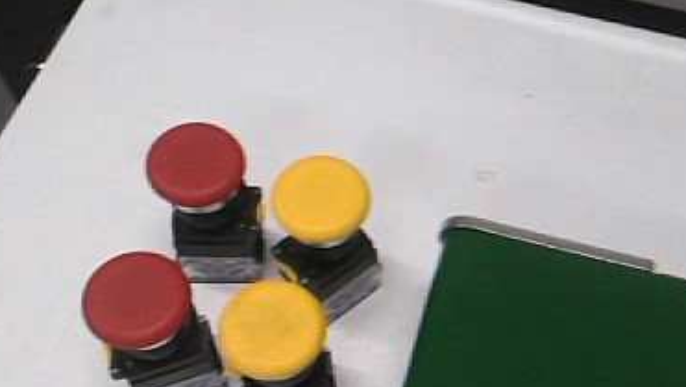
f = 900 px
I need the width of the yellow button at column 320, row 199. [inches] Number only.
1.5
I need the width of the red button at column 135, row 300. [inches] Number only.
1.5
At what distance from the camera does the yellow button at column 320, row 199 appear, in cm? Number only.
34.2
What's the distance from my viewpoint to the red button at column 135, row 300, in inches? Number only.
12.6
